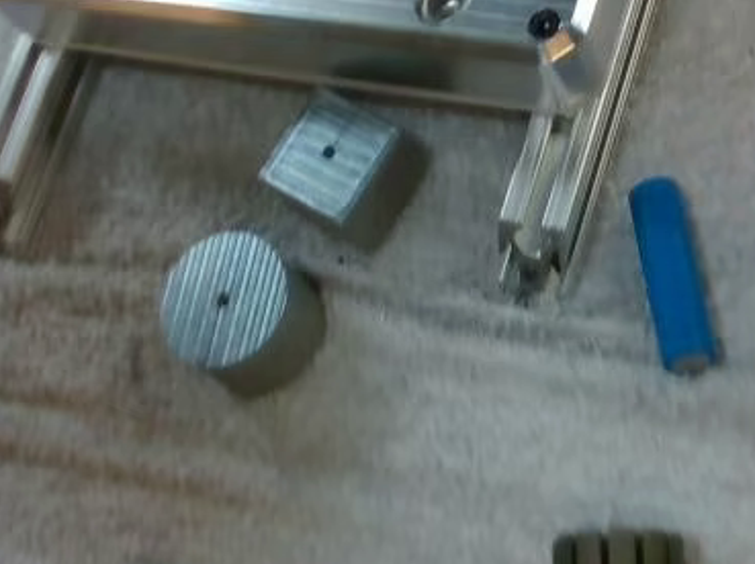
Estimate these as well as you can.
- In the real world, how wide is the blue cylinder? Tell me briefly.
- Around 18 millimeters, I'd say.
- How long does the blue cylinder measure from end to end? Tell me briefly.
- Looks like 68 millimeters.
